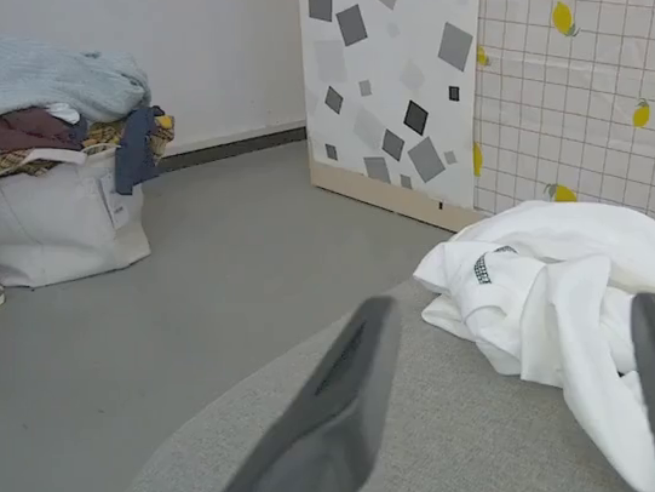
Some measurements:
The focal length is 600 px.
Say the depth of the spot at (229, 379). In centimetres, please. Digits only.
102.0
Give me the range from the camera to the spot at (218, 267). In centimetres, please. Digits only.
140.7
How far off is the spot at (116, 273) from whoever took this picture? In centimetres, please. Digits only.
141.1
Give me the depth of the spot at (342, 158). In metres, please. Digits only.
1.637
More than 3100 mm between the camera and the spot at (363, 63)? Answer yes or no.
No.
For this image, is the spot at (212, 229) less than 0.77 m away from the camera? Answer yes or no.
No.
